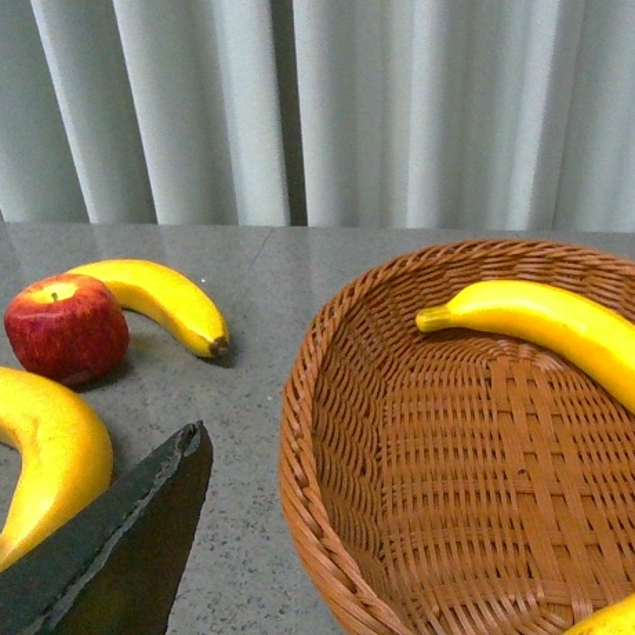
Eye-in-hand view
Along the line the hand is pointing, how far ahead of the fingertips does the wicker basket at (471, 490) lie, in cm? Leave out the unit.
12.0
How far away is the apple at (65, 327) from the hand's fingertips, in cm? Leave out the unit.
31.5
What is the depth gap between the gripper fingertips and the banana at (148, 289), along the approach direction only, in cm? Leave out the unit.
29.7
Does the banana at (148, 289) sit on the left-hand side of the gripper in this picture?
Yes.
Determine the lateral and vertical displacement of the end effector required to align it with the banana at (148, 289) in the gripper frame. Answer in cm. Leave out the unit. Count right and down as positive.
-18.1, 12.7
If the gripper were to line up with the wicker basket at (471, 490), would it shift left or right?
right
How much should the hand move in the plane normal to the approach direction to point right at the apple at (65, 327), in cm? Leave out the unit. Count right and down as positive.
-20.1, 11.2
